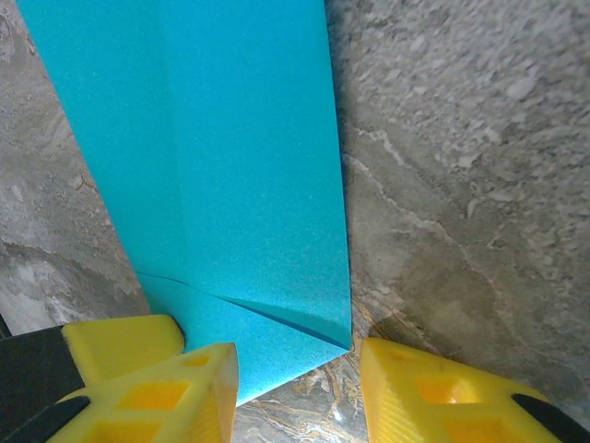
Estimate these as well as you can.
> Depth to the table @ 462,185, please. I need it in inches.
2.6 inches
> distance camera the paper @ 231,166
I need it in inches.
3.8 inches
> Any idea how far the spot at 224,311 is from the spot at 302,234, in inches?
2.0 inches
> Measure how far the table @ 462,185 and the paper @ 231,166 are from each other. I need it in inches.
2.2 inches
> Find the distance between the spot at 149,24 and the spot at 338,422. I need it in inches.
5.0 inches
